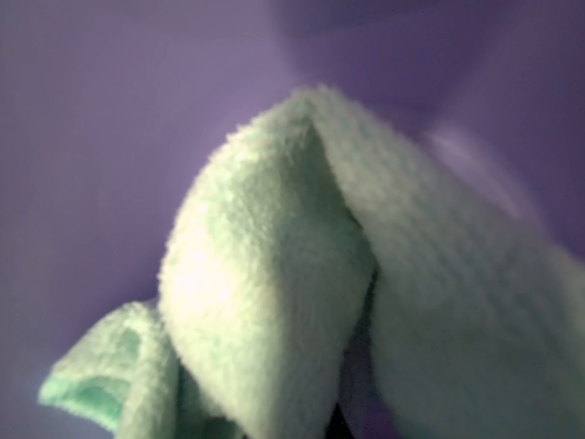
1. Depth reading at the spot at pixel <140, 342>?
7.5 centimetres
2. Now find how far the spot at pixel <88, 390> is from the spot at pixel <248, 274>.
6.7 centimetres
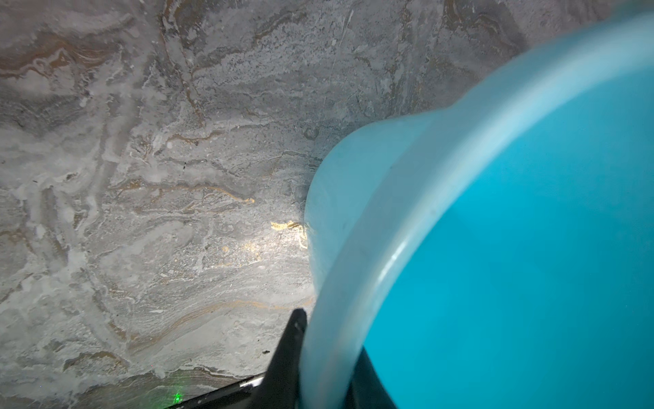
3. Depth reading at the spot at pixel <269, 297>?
23.4 centimetres
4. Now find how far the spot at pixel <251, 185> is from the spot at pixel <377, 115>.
12.6 centimetres
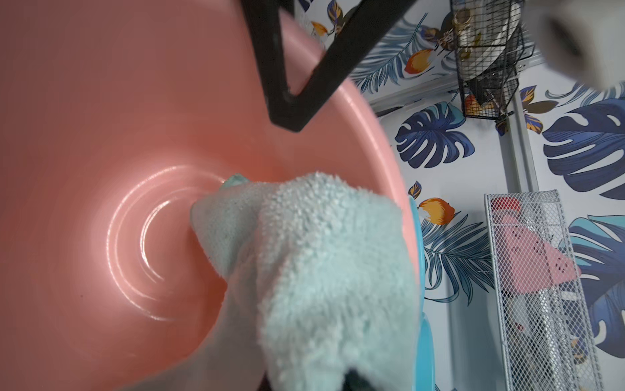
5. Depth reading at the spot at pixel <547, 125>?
56.5 centimetres
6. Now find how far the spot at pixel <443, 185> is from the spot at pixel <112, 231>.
74.2 centimetres
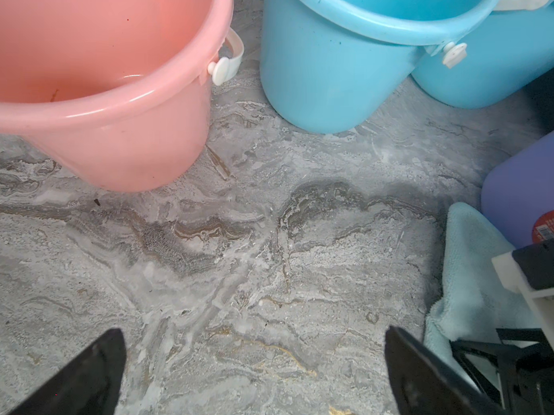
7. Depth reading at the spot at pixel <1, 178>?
25.8 centimetres
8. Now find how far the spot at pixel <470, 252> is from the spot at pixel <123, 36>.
44.3 centimetres
